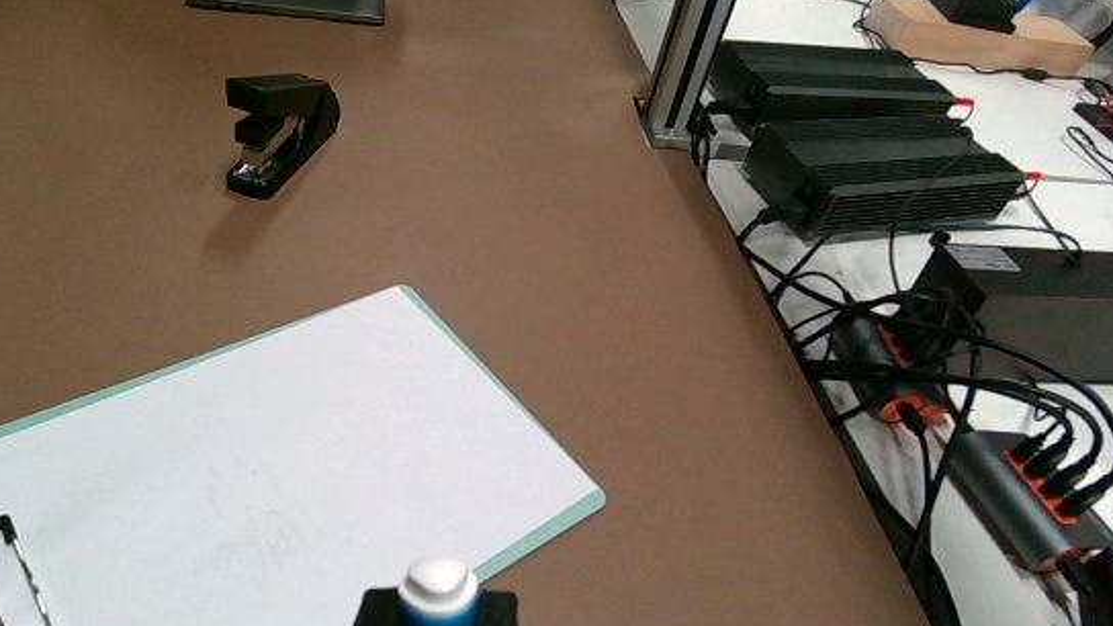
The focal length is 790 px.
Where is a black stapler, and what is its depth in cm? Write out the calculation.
Location: (293, 107)
Opposite edges: (282, 74), (282, 183)
Apparent span = 183 - 74 = 109 px
Real span ≈ 8.3 cm
Depth = focal length · real span / apparent span = 790 · 8.3 / 109 = 60.2 cm
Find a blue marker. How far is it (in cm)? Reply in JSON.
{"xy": [438, 592], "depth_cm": 13.9}
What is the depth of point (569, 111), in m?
0.810
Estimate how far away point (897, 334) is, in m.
0.586
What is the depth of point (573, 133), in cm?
77.9
